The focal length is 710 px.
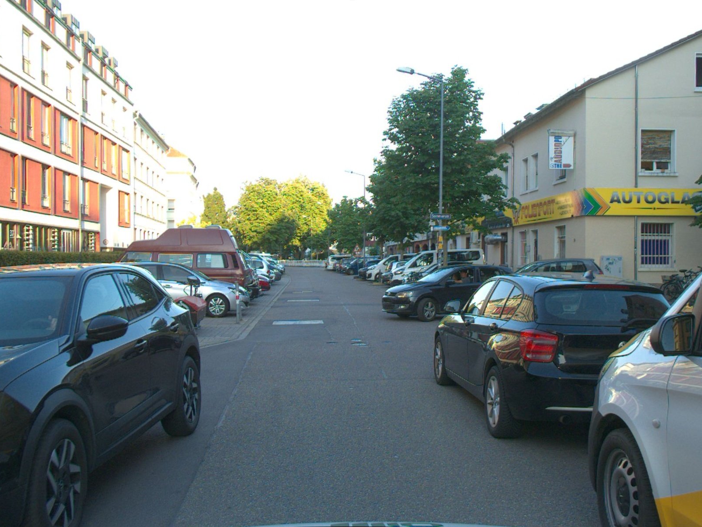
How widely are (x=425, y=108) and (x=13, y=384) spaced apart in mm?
28305

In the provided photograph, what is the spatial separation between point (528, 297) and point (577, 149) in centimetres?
2445

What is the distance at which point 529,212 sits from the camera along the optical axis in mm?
34712

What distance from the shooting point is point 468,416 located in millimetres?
7125

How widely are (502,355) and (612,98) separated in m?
24.8

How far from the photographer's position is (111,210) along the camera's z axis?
56274 millimetres

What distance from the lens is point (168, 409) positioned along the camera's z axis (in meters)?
5.82

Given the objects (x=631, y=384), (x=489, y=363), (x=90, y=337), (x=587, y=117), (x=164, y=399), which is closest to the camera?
(x=631, y=384)

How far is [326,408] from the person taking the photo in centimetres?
744

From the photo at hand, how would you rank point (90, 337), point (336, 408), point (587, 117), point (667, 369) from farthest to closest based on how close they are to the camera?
point (587, 117), point (336, 408), point (90, 337), point (667, 369)

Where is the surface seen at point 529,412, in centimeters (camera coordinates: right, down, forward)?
(146, 115, 580)

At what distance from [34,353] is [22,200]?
38.0m

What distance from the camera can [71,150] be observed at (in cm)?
4648

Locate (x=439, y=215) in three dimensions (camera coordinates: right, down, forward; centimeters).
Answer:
(352, -180, 2817)

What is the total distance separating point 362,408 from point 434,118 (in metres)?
25.1

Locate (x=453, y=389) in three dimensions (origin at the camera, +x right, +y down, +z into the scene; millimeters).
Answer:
(1252, 1465, 8672)

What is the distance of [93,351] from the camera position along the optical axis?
452 centimetres

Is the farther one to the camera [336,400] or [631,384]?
[336,400]

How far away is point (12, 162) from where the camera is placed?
3703 centimetres

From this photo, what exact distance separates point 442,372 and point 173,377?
4.35 m

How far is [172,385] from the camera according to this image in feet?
19.0

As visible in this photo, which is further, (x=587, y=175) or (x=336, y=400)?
(x=587, y=175)

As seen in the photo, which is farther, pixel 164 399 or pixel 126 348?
pixel 164 399
